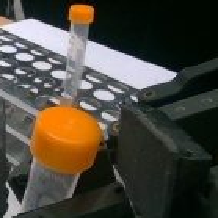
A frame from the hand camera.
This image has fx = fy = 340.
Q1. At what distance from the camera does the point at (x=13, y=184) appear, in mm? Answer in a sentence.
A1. That's 123 millimeters.

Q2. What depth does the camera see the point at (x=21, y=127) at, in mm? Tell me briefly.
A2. Looks like 276 millimeters.

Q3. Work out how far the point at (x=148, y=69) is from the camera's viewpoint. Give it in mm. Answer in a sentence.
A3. The depth is 551 millimeters.

